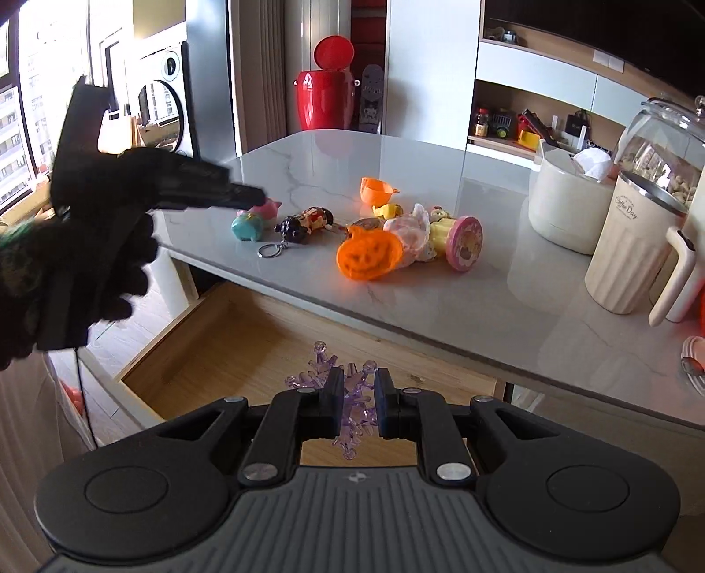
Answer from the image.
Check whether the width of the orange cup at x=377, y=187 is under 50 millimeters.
yes
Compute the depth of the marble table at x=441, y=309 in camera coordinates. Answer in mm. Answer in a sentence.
In this image, the depth of the marble table at x=441, y=309 is roughly 254 millimeters.
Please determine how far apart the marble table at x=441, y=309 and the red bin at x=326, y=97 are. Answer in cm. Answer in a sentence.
The segment joining the marble table at x=441, y=309 and the red bin at x=326, y=97 has a length of 117.8 centimeters.
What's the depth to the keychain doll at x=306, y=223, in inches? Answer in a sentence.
The keychain doll at x=306, y=223 lies at roughly 13.0 inches from the camera.
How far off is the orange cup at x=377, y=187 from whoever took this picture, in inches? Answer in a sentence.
The orange cup at x=377, y=187 has a depth from the camera of 14.9 inches.
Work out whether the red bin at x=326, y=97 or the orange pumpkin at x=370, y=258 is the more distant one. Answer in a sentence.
From the camera's viewpoint, the farther of the red bin at x=326, y=97 and the orange pumpkin at x=370, y=258 is the red bin.
